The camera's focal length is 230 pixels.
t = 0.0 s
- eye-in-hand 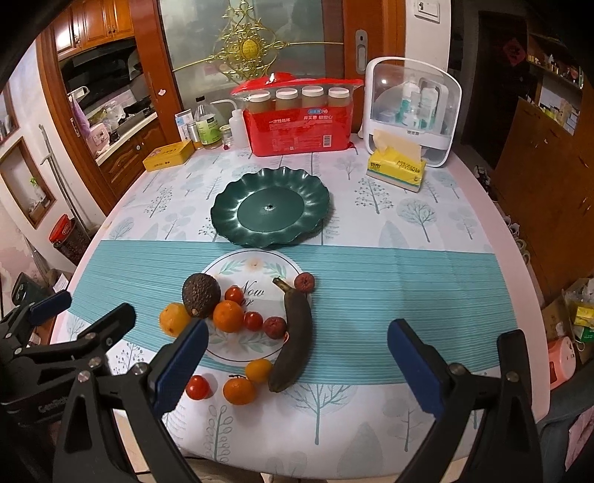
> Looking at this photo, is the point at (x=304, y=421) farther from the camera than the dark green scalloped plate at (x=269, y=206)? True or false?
False
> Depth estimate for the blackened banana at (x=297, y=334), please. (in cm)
27.4 cm
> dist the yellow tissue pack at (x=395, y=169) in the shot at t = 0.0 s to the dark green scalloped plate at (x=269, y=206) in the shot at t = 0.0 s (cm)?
30.0 cm
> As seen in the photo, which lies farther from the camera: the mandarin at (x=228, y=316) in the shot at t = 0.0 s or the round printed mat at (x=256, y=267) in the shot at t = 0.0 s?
The round printed mat
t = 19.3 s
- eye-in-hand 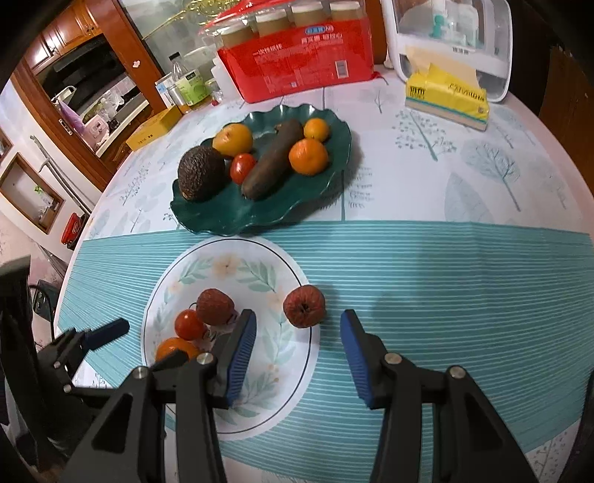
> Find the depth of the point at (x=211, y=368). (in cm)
7.1 cm
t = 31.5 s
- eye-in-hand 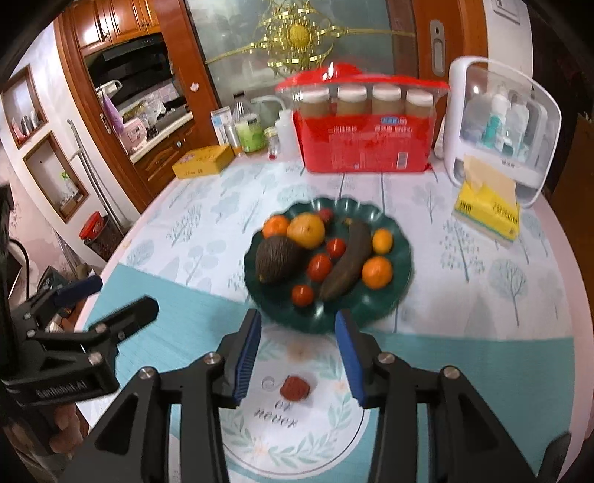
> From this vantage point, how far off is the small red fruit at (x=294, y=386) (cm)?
21.2 cm
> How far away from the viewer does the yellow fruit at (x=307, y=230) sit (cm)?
31.7 cm
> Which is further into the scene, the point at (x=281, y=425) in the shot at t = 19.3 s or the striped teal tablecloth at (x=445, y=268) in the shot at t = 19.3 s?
The striped teal tablecloth at (x=445, y=268) in the shot at t = 19.3 s
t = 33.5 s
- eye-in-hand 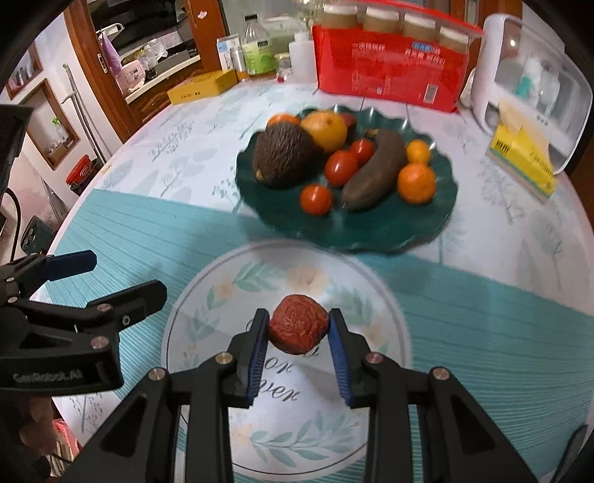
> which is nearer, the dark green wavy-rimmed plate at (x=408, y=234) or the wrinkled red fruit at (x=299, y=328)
The wrinkled red fruit
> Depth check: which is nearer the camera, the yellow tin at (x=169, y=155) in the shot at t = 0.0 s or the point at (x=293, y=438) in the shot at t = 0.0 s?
The point at (x=293, y=438) in the shot at t = 0.0 s
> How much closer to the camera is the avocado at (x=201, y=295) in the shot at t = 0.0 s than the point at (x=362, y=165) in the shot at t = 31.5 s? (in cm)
14.9 cm
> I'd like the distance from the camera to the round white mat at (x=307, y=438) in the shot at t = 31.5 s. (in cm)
19.4 cm
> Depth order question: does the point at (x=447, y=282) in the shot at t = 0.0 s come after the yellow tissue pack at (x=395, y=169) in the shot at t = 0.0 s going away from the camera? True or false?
False
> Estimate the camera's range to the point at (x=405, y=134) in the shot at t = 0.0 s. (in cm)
47.0 cm
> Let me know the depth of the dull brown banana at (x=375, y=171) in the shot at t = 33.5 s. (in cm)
18.6 cm
